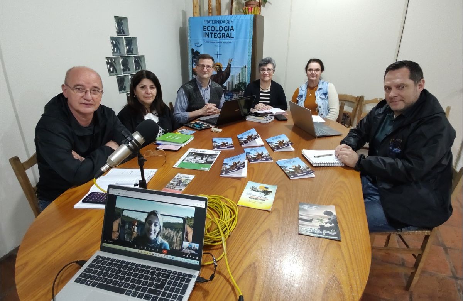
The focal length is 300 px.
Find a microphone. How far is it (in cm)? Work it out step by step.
Position in the image: (131, 144)
Endpoints: (95, 177), (155, 122)
Size in pixels = sqrt((155 - 95)^2 + (177 - 122)^2) = 81 px
Actual size: about 26.4 cm
Distance = focal length * actual size / size in pixels = 300 * 26.4 / 81 = 97.8 cm
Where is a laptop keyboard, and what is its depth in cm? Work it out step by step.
Position in the image: (135, 279)
Endpoints: (81, 273), (186, 287)
Size in pixels = sqrt((186 - 81)^2 + (287 - 273)^2) = 106 px
Actual size: about 29.1 cm
Distance = focal length * actual size / size in pixels = 300 * 29.1 / 106 = 82.4 cm
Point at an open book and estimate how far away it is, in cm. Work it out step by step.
Position in the image: (115, 180)
Endpoints: (74, 205), (156, 169)
Size in pixels = sqrt((156 - 74)^2 + (205 - 169)^2) = 90 px
Actual size: about 40.1 cm
Distance = focal length * actual size / size in pixels = 300 * 40.1 / 90 = 133.7 cm
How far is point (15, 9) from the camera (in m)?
1.674
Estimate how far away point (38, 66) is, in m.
1.852
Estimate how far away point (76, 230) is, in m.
1.040
